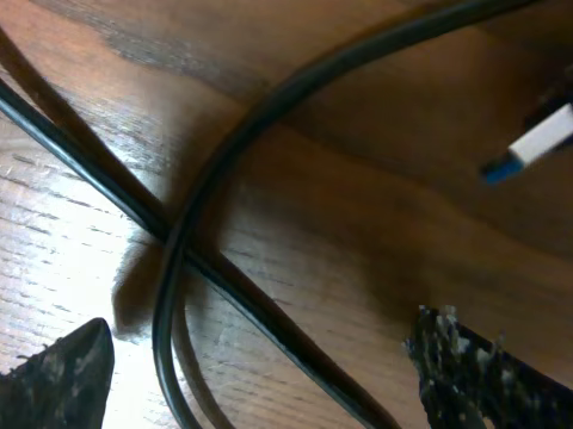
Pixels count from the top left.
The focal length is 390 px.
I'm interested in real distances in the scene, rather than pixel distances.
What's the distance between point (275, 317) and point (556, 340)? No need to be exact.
0.07 meters
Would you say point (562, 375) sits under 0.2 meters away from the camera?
yes
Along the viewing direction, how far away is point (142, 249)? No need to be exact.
0.09 meters
